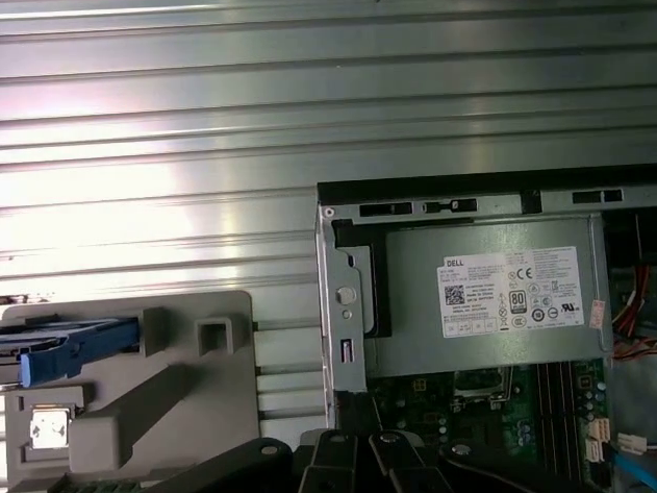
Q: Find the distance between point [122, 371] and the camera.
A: 0.356 metres.
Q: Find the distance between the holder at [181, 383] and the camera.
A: 0.352 metres.
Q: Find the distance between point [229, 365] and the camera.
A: 0.362 metres.
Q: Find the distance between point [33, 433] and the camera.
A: 0.338 metres.
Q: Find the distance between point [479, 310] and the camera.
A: 0.218 metres.
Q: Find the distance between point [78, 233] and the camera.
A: 0.370 metres.
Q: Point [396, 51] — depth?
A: 0.389 metres.
